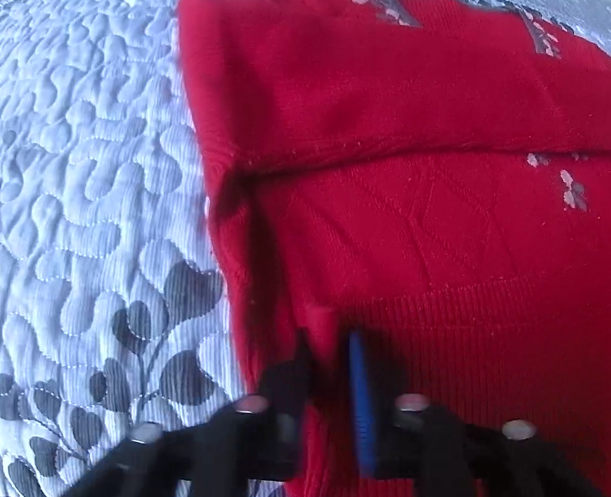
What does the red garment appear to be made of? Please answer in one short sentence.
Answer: It appears to be made of knitted fabric.
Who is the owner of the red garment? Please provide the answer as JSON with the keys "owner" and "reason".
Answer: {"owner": null, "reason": "The owner cannot be determined from the photo."}
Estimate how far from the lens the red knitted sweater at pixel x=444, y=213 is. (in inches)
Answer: 6.2in
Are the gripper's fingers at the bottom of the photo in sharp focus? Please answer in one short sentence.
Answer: No, the gripper's fingers appear blurred.
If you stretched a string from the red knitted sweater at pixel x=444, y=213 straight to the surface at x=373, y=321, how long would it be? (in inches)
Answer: 2.6in
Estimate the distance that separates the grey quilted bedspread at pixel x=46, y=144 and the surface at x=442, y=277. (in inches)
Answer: 9.1in
